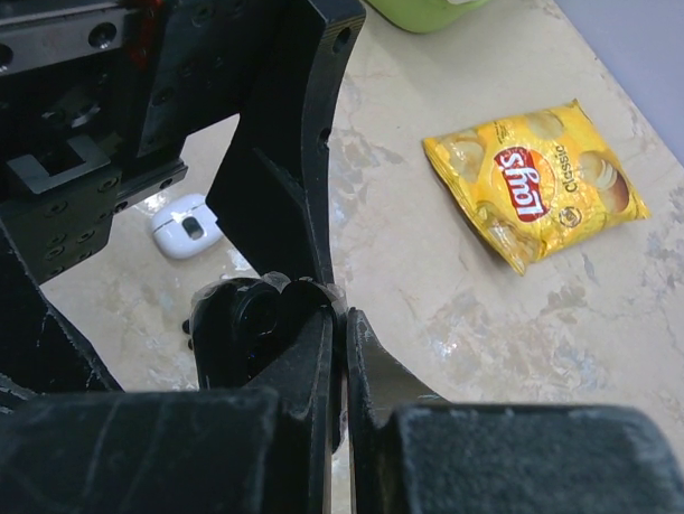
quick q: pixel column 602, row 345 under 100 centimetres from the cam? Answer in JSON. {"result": true}
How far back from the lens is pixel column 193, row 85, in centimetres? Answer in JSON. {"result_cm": 11.1}
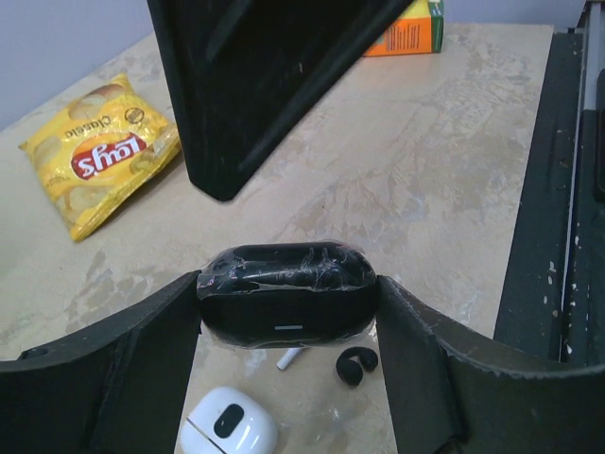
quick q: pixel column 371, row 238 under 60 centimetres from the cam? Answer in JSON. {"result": true}
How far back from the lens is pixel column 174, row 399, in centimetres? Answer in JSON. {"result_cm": 11.8}
